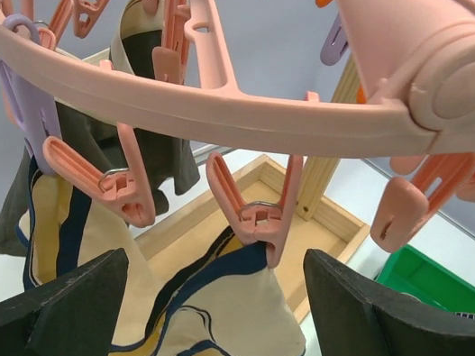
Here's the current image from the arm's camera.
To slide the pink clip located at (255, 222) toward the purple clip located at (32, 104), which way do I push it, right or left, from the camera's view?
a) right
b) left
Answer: b)
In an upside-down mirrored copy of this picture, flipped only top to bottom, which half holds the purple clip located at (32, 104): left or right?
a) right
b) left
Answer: b)
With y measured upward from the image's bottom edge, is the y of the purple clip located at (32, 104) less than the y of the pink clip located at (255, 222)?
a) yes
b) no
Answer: b)
